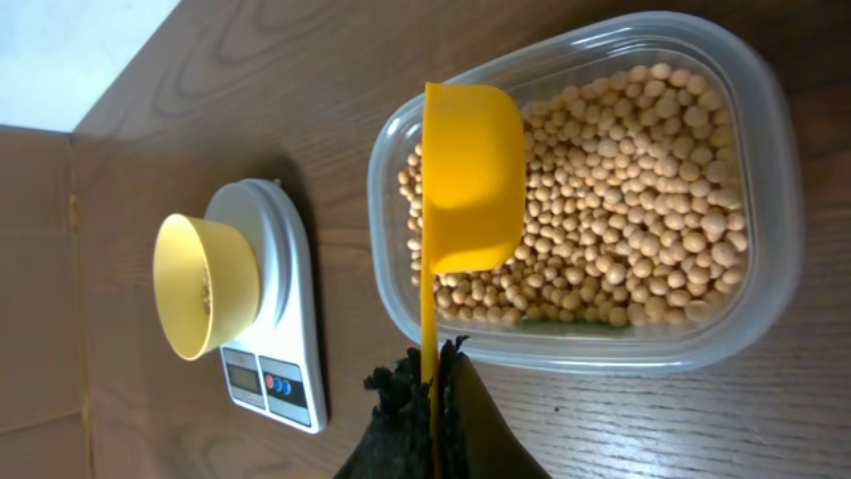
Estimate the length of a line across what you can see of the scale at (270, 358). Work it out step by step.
True size ≈ 21.9 cm
Edges: (251, 180), (277, 421)
Apparent size = √((277 - 251)² + (421 - 180)²) = 242 px
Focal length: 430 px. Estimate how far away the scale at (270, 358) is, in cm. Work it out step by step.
Distance = focal length · true size / apparent size = 430 · 21.9 / 242 = 38.9 cm
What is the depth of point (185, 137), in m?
0.54
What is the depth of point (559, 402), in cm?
23.2
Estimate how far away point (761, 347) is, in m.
0.17
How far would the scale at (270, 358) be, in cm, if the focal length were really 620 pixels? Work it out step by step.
Distance = focal length · true size / apparent size = 620 · 21.9 / 242 = 56.1 cm
